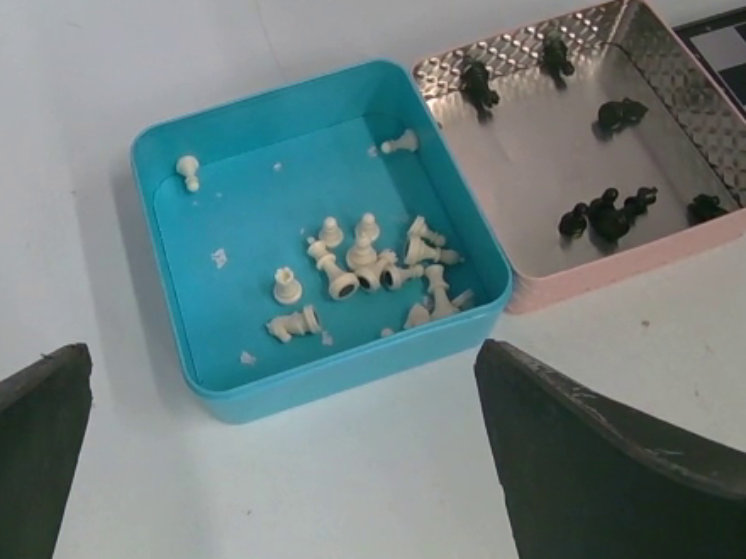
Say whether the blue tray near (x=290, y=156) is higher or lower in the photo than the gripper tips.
higher
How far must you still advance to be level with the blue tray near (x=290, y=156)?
27.7 cm
